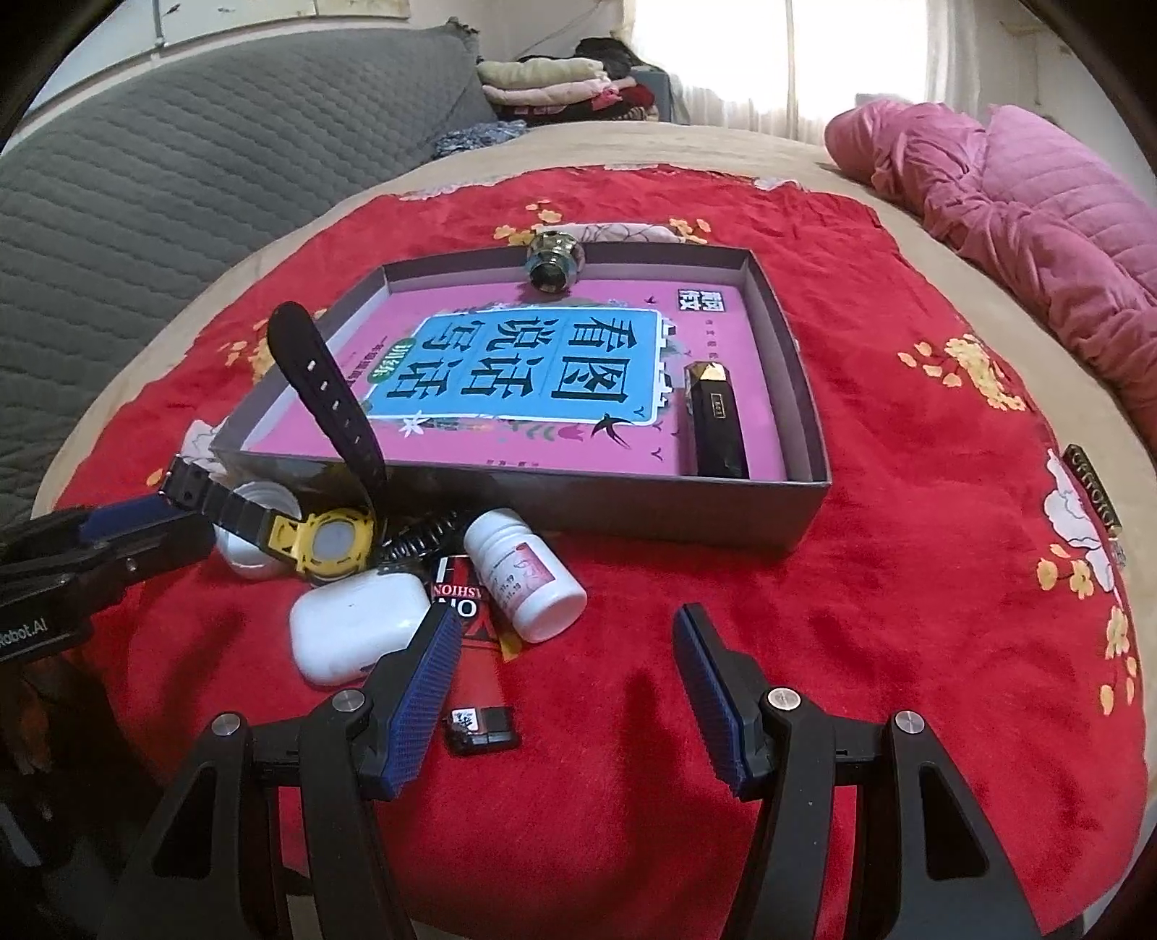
Input: What's bigger in reality, the small black card or the metal knob?
Output: the metal knob
Input: To land on the small black card, should the metal knob move up or down on screen?
Output: down
Input: Toward the black-and-gold lighter: does the pink book go closer to the camera or farther from the camera?
Output: closer
Input: For a robot that picked up the white earbud case seen at [355, 630], which way would it carry it to reach the pink book, left or right in the frame?
Output: right
Input: The metal knob is fixed in place. Closer to the camera or farther from it: which way does the red printed packet have to go to reach it?
Output: farther
Input: Express, in the camera's frame, the shift needed to bring the black-and-gold lighter seen at [716, 424] to the location of the small black card seen at [483, 727]: left/right, up/down, forward/back. In centimeters, please. No need to be exact.
Output: left 9 cm, then down 10 cm, then back 4 cm
